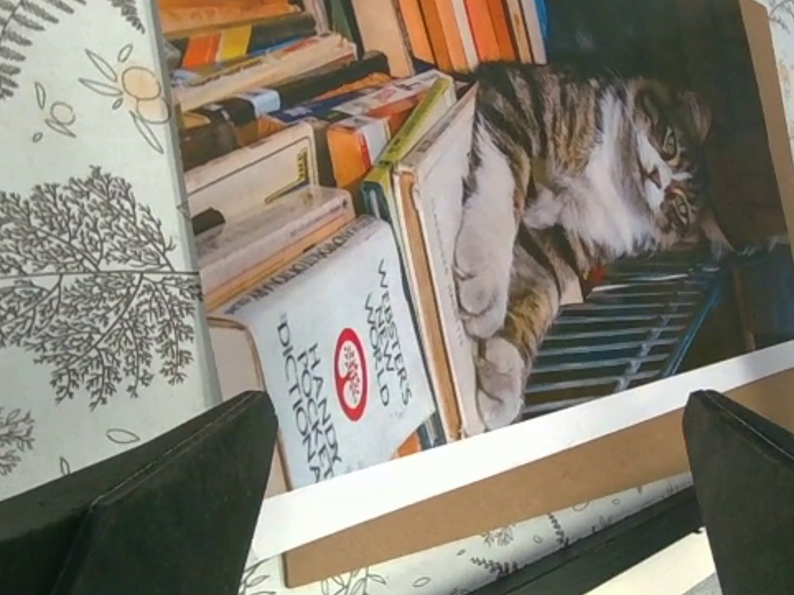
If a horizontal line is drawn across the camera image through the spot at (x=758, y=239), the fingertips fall below it.
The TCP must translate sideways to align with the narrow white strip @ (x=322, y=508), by 51 mm to the left.
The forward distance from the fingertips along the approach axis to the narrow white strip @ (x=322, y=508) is 13 mm.
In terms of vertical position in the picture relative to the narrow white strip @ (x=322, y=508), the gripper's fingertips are further up.
